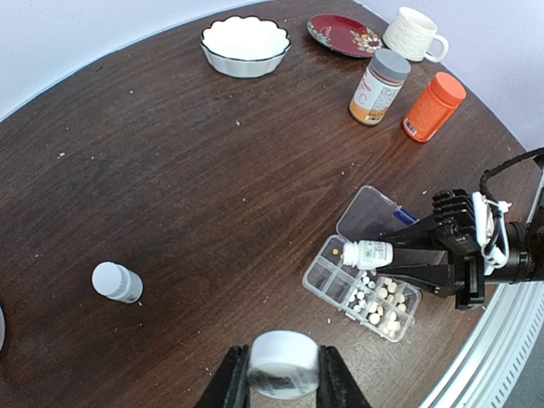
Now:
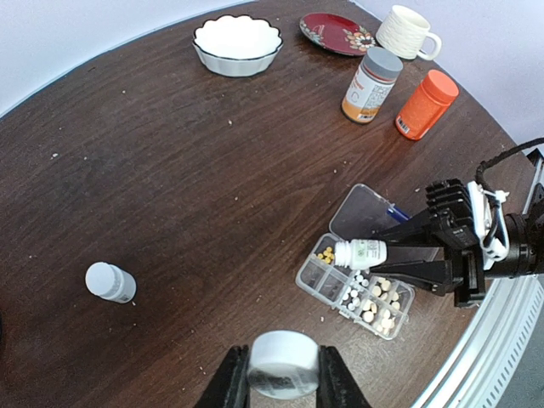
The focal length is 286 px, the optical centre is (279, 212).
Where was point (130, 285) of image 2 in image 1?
[137, 285]
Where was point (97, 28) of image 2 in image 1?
[104, 28]
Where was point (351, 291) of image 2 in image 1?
[357, 293]
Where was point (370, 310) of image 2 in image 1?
[376, 312]
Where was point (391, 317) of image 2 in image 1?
[397, 319]
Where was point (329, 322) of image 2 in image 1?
[336, 324]
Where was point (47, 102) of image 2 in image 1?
[54, 101]
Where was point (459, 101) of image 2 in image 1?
[466, 104]
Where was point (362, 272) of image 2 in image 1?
[369, 273]
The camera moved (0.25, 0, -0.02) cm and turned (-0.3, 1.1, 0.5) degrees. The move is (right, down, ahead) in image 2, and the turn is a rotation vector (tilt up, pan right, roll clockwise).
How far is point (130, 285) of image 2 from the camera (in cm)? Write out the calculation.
Match in image 1: (137, 285)
Lens distortion: too large to triangulate
Estimated depth: about 24.8 cm
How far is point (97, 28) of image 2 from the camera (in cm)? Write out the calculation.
Match in image 1: (104, 28)
Lens distortion: too large to triangulate
Estimated depth: about 36.2 cm
